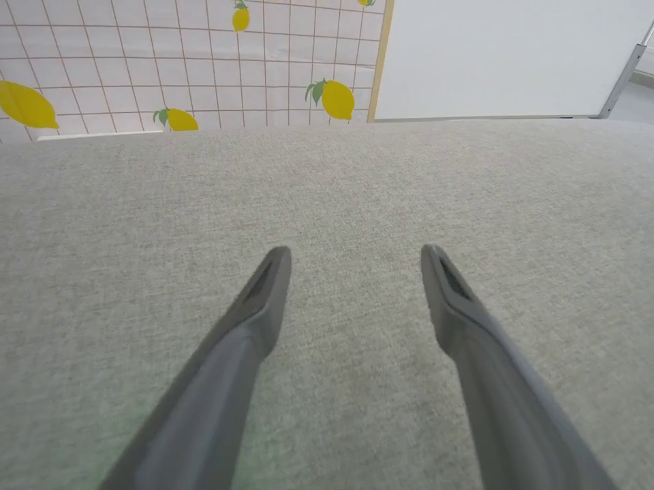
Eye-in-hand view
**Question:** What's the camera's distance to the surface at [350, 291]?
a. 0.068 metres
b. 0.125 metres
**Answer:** b

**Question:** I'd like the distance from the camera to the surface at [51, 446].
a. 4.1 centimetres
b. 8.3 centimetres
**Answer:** b

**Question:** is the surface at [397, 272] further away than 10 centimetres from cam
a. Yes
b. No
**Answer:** a

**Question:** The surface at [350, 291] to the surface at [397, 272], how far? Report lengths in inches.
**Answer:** 0.9 inches

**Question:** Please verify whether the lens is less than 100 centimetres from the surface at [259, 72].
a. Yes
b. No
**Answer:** a

